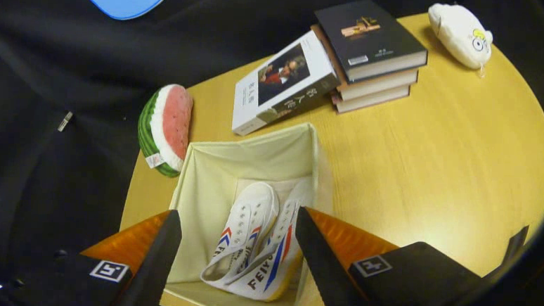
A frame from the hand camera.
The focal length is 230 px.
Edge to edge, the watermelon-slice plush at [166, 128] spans 13.9 centimeters.
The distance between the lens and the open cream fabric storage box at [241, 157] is 35.7 centimeters.
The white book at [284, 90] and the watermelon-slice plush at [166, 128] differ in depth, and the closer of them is the white book.
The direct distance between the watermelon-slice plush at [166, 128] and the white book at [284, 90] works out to 30.4 centimeters.
